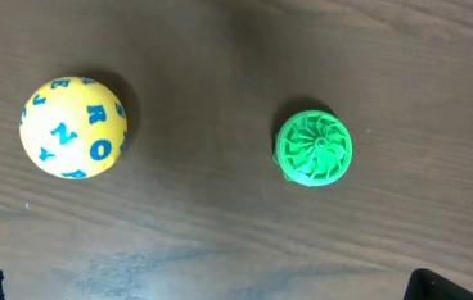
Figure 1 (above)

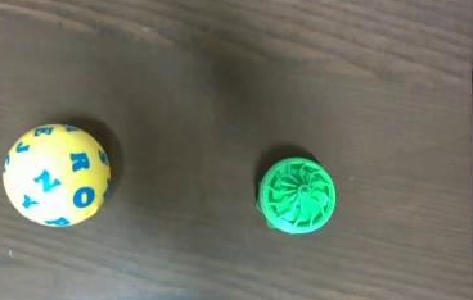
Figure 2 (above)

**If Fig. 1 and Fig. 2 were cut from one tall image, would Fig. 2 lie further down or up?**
up

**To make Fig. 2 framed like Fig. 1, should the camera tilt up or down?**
down

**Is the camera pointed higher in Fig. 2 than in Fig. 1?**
yes

